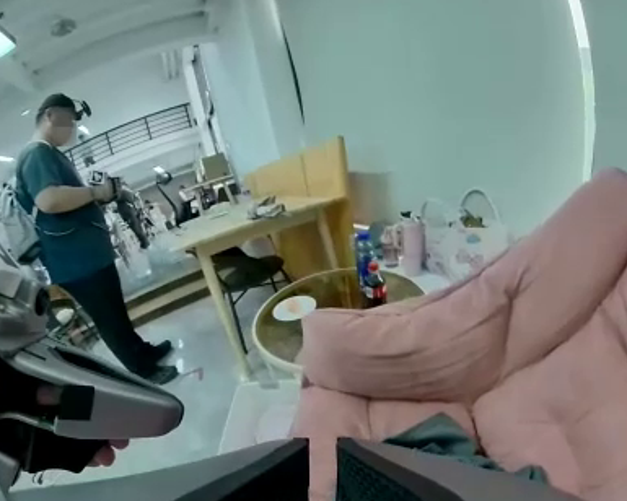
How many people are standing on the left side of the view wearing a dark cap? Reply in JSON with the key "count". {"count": 1}
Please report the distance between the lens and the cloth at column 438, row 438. That's 0.29 meters.
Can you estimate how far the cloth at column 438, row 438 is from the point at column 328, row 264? Somewhere around 1.05 meters.
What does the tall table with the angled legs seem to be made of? It seems to be made of light-coloured wood.
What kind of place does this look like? A large indoor room with pale walls
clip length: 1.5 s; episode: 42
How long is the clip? 1.5 s
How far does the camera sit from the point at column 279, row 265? Depth: 1.43 meters.
